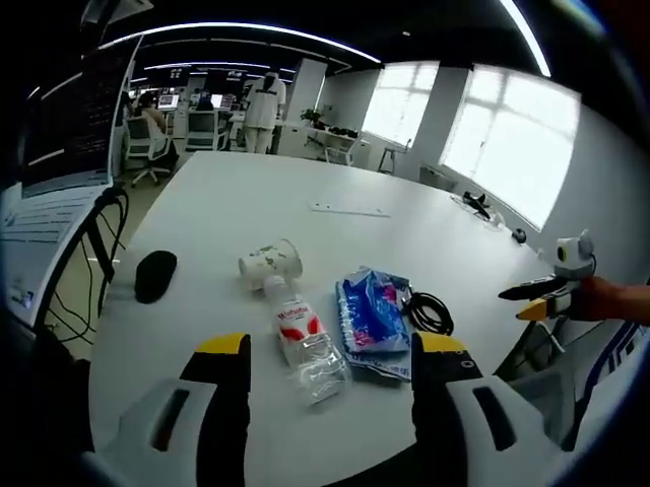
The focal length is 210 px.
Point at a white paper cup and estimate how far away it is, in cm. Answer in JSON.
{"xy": [276, 259], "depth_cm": 30.2}
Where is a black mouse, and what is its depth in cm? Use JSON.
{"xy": [154, 273], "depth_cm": 23.8}
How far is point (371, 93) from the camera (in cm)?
407.3
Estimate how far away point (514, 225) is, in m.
1.772
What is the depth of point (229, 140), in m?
2.571
